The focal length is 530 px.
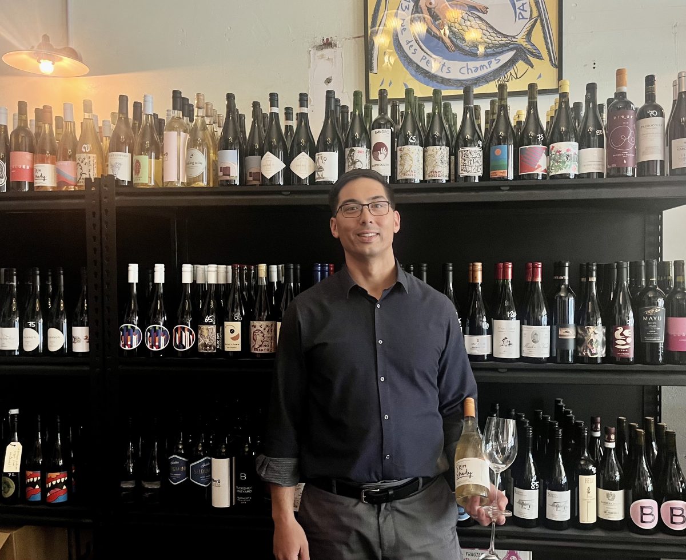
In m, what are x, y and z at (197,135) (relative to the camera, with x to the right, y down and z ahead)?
(-0.55, -0.55, 2.02)

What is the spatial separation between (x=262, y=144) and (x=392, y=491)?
1283 mm

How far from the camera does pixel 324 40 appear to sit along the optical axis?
7.22ft

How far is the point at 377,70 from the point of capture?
217cm

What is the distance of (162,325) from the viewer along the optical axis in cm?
187

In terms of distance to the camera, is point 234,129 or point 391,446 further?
point 234,129

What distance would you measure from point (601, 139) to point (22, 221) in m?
2.26

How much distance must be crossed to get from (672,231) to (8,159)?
2.48 metres

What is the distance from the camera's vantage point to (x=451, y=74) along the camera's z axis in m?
2.14

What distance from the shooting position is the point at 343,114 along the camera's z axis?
1.94 metres

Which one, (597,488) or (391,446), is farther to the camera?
(597,488)

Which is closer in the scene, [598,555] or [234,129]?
[598,555]

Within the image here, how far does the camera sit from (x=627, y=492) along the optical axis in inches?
66.4

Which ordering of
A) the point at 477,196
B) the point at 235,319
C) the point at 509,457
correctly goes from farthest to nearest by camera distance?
the point at 235,319 → the point at 477,196 → the point at 509,457

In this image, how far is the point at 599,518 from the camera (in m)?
1.66

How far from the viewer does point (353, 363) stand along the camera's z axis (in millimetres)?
1429

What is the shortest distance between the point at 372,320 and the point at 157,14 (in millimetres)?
1749

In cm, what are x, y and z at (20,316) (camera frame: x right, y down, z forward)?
(-121, 14, 201)

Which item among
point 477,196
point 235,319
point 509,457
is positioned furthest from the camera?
point 235,319

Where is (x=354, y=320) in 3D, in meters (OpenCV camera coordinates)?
(0.03, 0.11, 1.46)

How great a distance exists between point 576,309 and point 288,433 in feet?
3.54

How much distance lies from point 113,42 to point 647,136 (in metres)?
2.13

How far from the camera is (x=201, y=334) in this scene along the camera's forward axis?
1812 mm
